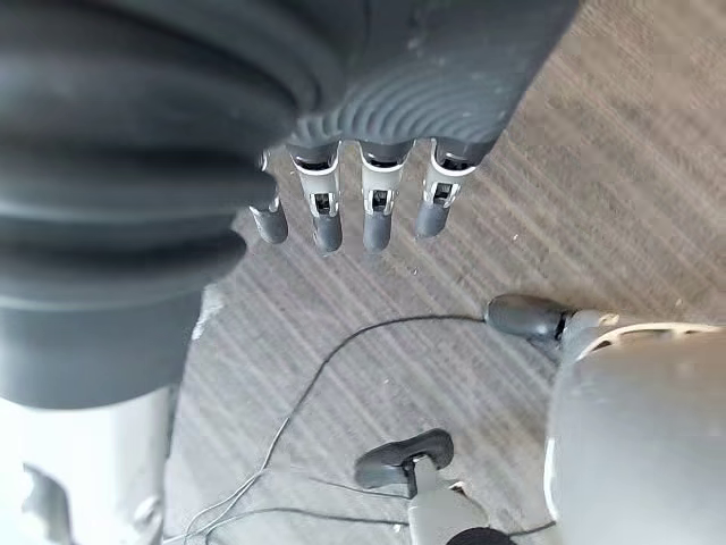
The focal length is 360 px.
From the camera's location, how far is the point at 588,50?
0.543 meters

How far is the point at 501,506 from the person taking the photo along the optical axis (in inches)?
25.19

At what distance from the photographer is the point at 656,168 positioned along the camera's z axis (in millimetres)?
536

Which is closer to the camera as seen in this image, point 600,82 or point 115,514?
point 115,514

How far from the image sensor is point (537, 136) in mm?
570

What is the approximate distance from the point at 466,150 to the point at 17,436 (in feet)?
0.448

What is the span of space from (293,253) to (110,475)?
0.634 meters

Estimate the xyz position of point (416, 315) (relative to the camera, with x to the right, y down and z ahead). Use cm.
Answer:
(12.8, 4.5, 64.4)

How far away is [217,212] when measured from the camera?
63 mm

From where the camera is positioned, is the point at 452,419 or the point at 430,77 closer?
the point at 430,77

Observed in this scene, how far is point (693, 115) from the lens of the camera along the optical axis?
0.518 metres

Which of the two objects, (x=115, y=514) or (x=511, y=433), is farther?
(x=511, y=433)

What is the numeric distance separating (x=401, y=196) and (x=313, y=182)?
1.633 feet

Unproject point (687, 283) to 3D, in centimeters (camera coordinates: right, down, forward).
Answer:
(51.5, -1.0, 53.7)

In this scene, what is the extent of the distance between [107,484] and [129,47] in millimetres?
83

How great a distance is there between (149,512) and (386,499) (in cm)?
69.2

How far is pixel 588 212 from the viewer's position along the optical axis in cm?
56.4

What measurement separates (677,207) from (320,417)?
68.9 cm

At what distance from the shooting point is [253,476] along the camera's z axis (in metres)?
0.777

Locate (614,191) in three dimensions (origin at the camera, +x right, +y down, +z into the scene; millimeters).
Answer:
(412, -151, 552)

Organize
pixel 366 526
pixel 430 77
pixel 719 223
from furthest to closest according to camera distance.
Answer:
pixel 366 526 > pixel 719 223 > pixel 430 77

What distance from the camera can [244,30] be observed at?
0.160ft

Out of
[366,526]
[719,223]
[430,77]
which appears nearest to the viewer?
[430,77]
